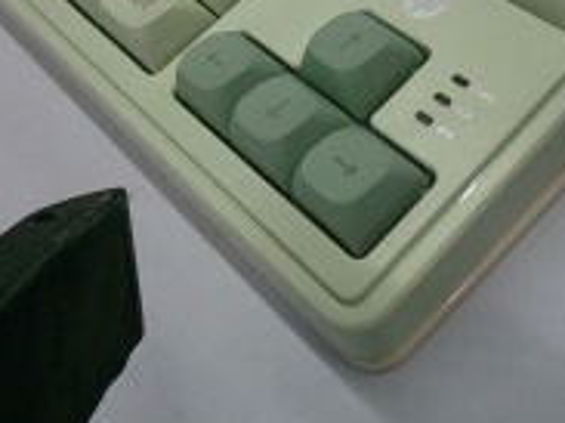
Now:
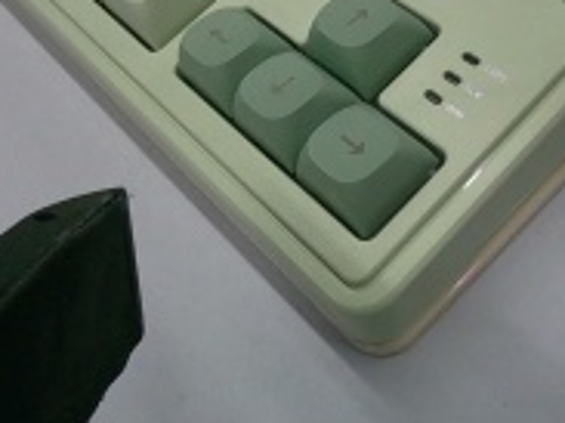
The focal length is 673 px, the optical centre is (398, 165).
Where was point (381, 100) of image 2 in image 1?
[373, 121]
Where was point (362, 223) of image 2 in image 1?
[356, 243]
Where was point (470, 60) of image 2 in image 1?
[460, 81]
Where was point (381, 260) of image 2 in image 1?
[374, 278]
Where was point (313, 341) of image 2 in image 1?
[308, 357]
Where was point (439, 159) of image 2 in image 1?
[430, 178]
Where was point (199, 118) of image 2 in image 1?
[196, 140]
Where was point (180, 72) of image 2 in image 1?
[177, 95]
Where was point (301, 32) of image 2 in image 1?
[295, 56]
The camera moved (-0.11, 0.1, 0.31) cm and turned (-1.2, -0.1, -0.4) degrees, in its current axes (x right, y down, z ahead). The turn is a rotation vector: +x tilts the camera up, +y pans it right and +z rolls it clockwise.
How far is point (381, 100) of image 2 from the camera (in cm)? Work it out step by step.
In image 1: (373, 121)
Lens distortion: small
Without the rotation = (373, 121) rotated by (1.2, 0.1, 0.4) degrees = (374, 107)
Parallax in x = 374 - 381 = -7 px, too small to triangulate
Estimated depth ≈ 11.8 cm
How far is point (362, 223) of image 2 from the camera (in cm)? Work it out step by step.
In image 1: (356, 243)
Lens distortion: small
Without the rotation = (356, 243) rotated by (1.2, 0.1, 0.4) degrees = (357, 228)
Parallax in x = 357 - 362 = -5 px, too small to triangulate
Estimated depth ≈ 10.7 cm
